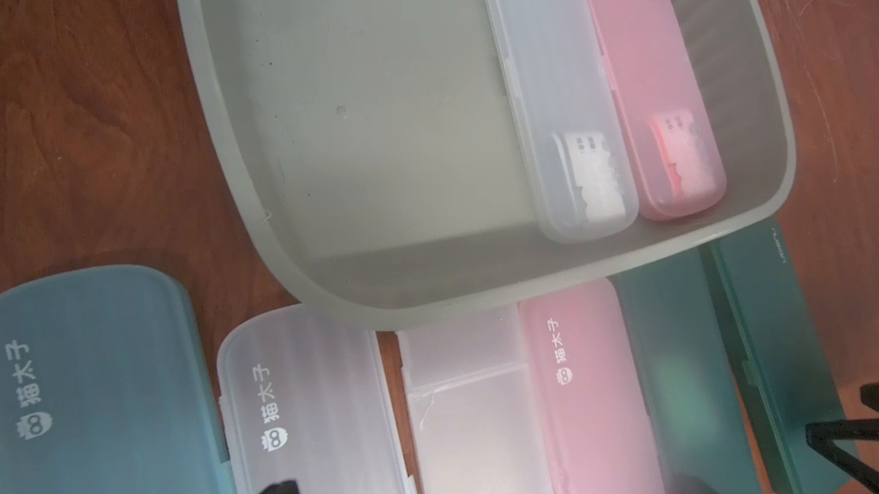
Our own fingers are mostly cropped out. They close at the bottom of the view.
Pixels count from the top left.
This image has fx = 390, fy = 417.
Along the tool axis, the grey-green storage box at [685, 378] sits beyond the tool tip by 0.15 m.
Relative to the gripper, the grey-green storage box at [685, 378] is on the right.
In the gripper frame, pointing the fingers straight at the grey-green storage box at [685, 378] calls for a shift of 0.14 m right and 0.10 m down.
